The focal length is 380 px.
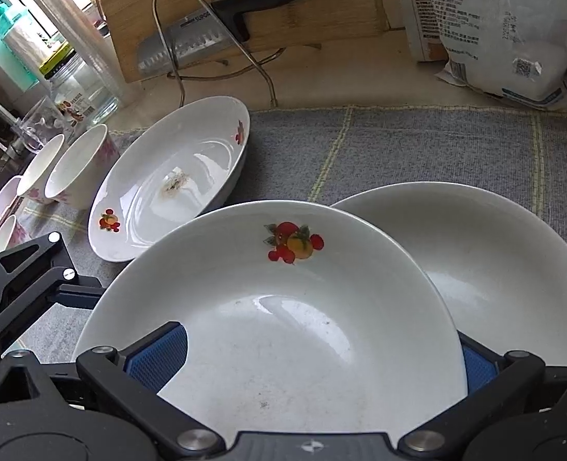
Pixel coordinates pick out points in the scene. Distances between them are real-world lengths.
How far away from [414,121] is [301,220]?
14.8cm

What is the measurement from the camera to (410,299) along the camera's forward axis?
0.412 feet

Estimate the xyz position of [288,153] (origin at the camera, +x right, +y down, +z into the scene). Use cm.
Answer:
(0.4, -6.0, 29.9)

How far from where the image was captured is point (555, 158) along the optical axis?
187mm

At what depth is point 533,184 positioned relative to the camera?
0.186 metres

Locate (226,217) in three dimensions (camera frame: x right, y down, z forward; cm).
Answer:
(-2.5, -0.6, 16.9)

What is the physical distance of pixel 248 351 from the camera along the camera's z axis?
16.0 centimetres

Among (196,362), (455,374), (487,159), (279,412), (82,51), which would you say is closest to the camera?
(455,374)

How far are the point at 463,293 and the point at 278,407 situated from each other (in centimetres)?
10.1

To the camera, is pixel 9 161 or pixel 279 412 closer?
pixel 279 412

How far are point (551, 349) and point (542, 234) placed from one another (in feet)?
0.163

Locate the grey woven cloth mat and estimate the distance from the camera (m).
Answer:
[403, 142], 0.250 m

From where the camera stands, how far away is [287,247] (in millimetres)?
165

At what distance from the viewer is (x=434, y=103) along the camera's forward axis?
0.849ft

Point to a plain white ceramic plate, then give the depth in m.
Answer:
(506, 276), 0.156 m

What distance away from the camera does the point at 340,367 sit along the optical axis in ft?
0.469

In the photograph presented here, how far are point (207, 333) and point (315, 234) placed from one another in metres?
0.066

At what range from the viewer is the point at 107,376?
0.251 feet
